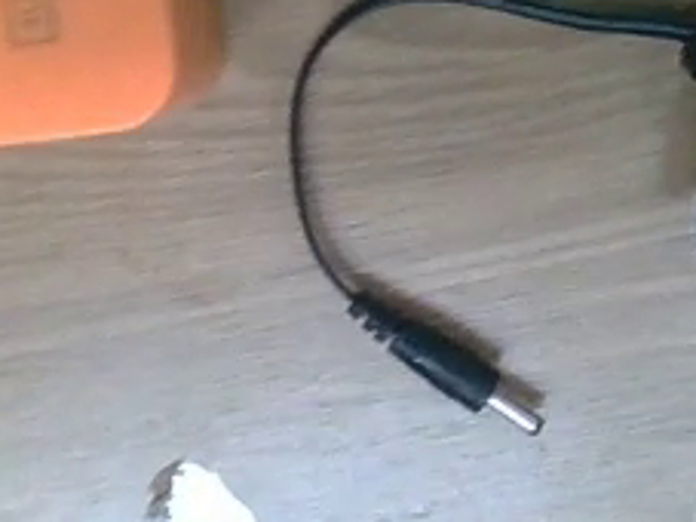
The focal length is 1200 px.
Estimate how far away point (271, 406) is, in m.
0.206
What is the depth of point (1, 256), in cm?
21.4
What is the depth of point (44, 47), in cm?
17.3
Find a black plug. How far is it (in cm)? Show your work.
Pixel: (443, 360)
Edge pixels: (351, 299), (542, 427)
Size in the image = √((542 − 351)² + (427 − 299)²) = 230 px
Actual size ≈ 3.6 cm
Depth = focal length × actual size / size in the image = 1200 × 3.6 / 230 = 18.8 cm
